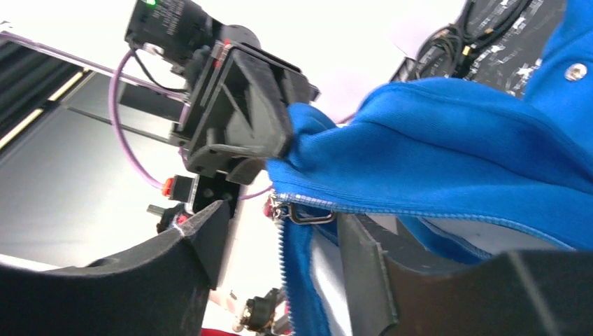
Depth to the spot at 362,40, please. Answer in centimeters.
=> Roughly 68.4 cm.
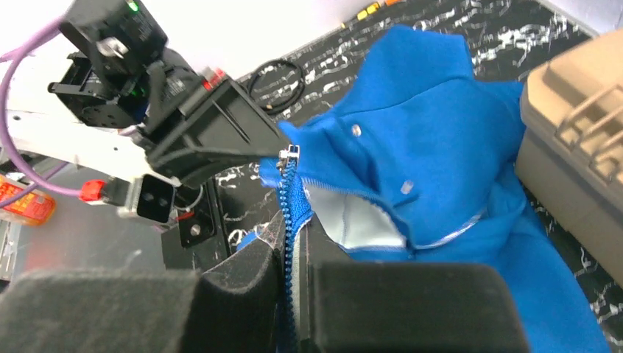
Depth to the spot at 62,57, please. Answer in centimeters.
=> Roughly 35.0 cm.
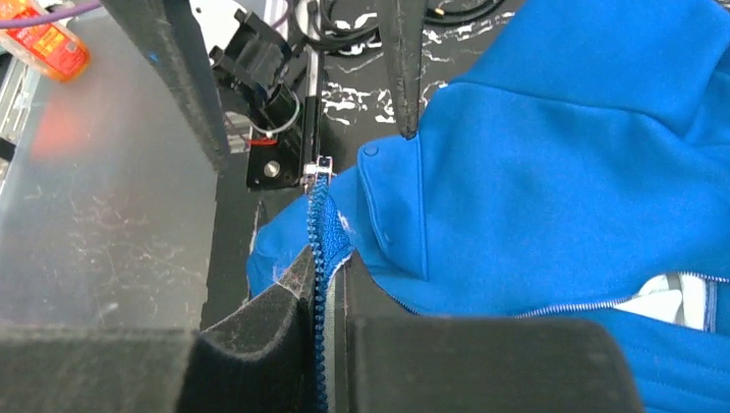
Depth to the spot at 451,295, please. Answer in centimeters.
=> Roughly 39.5 cm.
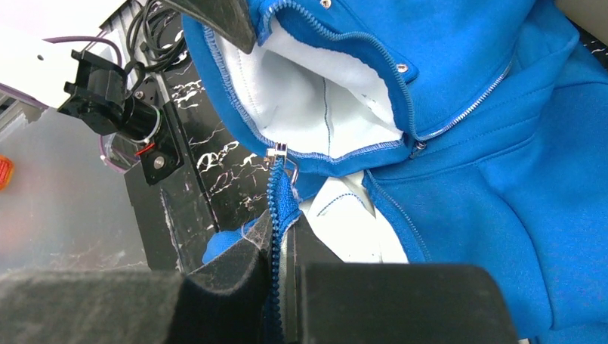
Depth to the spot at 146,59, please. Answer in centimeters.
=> Roughly 60.3 cm.
